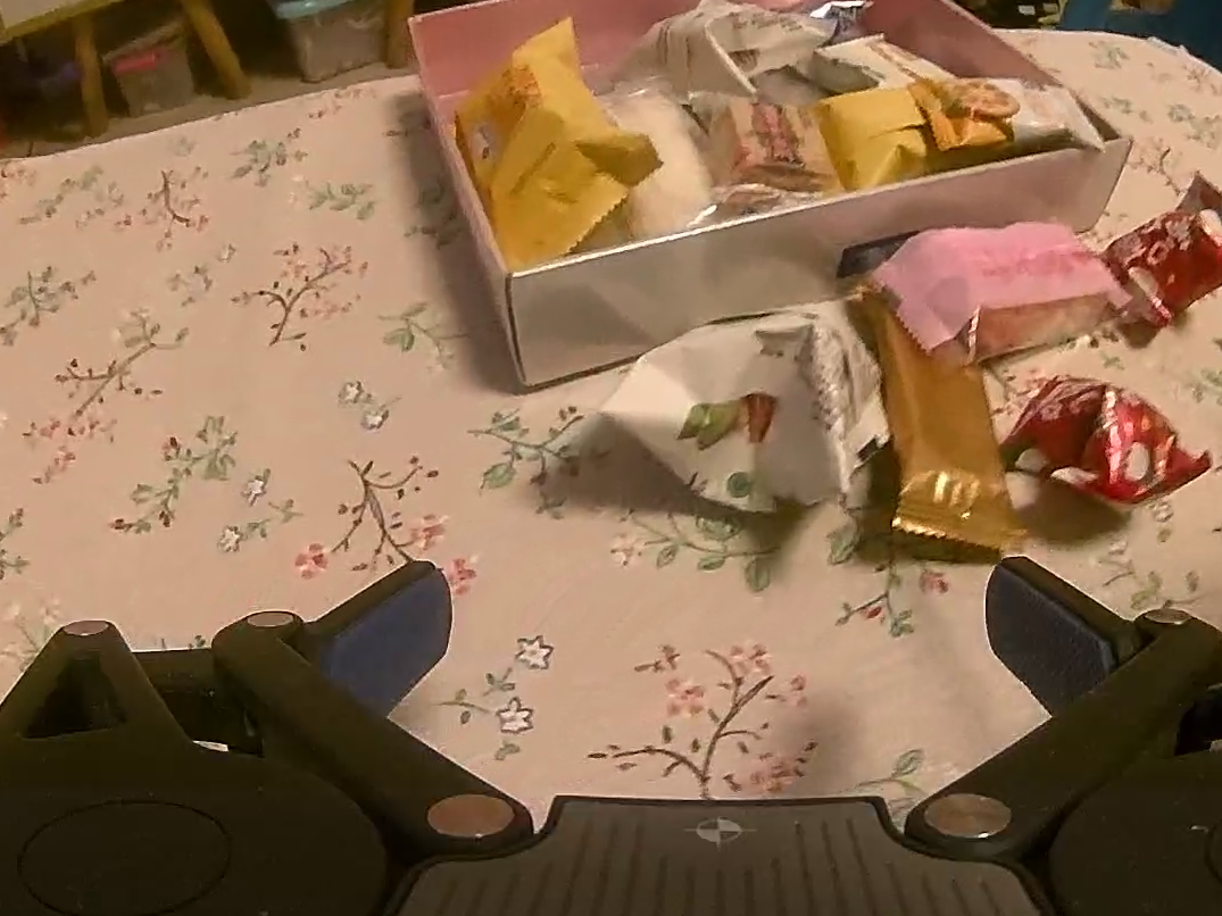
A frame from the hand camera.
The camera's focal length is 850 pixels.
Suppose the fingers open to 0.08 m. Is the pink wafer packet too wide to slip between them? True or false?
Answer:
False.
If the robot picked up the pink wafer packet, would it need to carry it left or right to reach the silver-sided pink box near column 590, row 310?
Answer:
Left.
